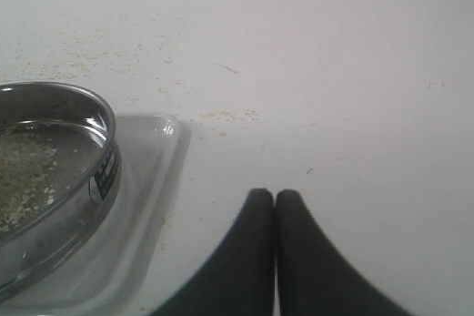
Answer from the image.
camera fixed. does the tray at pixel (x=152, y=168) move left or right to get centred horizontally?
Right.

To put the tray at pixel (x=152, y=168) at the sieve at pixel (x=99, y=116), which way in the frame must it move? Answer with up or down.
Up.

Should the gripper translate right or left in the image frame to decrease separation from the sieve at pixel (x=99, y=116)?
Left.

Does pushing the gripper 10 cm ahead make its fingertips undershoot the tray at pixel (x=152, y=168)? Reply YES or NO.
YES.

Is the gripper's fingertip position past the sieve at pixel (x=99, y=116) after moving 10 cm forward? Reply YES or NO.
NO.

